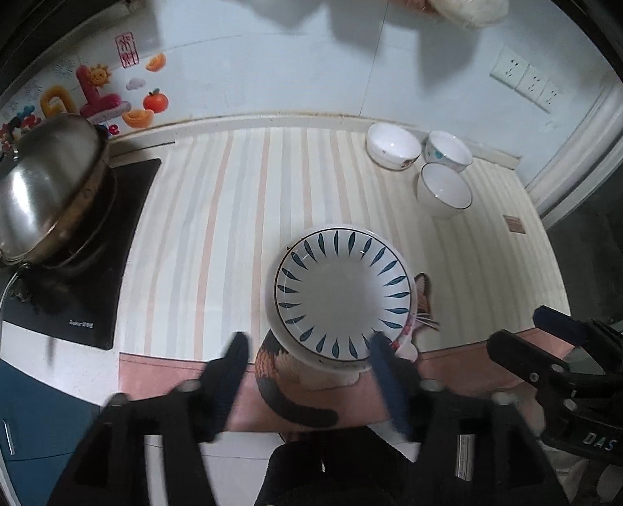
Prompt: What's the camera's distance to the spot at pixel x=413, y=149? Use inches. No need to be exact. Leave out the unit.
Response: 19

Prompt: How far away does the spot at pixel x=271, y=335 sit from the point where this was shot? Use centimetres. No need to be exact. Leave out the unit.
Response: 34

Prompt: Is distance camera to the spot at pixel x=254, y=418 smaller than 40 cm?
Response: Yes.

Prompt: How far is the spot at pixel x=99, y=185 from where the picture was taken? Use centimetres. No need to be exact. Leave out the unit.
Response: 30

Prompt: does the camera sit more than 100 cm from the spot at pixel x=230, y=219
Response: No.

